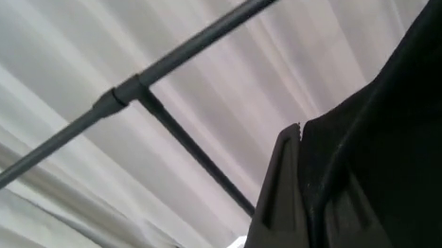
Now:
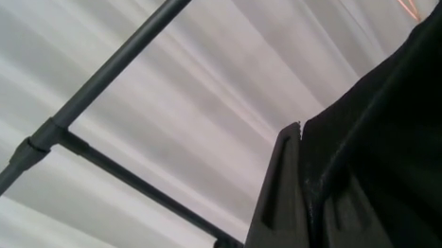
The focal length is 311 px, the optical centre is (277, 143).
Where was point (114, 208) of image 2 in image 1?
[156, 155]
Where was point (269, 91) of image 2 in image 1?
[330, 81]
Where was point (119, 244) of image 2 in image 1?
[153, 189]
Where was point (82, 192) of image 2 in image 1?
[132, 133]
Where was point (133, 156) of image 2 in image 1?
[185, 112]
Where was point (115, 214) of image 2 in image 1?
[156, 161]
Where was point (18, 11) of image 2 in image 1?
out of view
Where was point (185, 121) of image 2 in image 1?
[241, 91]
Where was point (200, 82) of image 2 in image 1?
[265, 56]
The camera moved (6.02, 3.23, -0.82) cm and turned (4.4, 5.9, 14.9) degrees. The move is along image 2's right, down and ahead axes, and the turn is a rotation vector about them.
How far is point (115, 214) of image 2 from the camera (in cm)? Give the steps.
Match in image 1: (156, 161)
Lens distortion: small
Without the rotation = (156, 161) rotated by (-4.4, -5.9, -14.9) degrees = (129, 223)
Disparity in x = 129 - 115 = 14 px
Pixels from centre = 129 - 277 = -148 px
Depth = (focal length * move right - pixels from centre * move ahead) / disparity = (311 * 6.02 - (-148) * (-0.82)) / 14 = (1872.22 - 121.36) / 14 = 1750.86 / 14 = 125.1 cm
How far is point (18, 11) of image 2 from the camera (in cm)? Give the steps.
Match in image 1: out of view, so can't triangulate
Depth ≈ 88.1 cm
